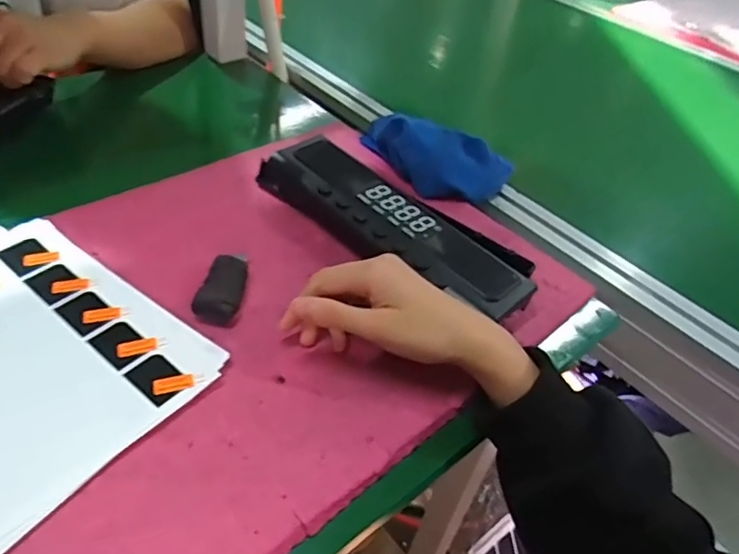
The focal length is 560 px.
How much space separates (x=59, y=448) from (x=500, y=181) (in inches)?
16.67

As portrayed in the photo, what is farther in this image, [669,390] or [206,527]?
[669,390]

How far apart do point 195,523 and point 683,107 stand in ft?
2.782

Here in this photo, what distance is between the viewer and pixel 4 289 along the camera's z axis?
38.0cm

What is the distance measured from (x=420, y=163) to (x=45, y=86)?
1.269 feet

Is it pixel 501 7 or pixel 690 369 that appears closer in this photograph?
pixel 690 369

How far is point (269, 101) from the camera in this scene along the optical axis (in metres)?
0.687

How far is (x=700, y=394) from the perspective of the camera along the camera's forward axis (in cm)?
45.1

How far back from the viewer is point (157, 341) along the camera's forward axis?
1.186 feet

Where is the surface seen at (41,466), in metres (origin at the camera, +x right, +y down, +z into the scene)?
(-0.176, 0.102, 0.301)

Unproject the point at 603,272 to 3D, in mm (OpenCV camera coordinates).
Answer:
(203, -4, 485)

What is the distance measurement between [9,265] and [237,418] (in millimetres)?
206

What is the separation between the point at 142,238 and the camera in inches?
17.37

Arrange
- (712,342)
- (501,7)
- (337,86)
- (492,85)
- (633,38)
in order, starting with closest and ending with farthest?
(712,342) < (337,86) < (633,38) < (501,7) < (492,85)

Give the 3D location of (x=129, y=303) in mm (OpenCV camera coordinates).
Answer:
(-164, 18, 383)

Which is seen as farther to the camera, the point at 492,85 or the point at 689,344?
the point at 492,85

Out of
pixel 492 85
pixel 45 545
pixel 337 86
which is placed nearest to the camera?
pixel 45 545

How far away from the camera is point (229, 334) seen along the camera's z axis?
382mm

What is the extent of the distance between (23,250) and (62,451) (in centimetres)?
17.3

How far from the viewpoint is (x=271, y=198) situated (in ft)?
1.597

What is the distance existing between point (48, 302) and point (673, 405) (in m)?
0.490

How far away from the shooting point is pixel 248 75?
698 mm

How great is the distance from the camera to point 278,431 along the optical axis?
0.335m
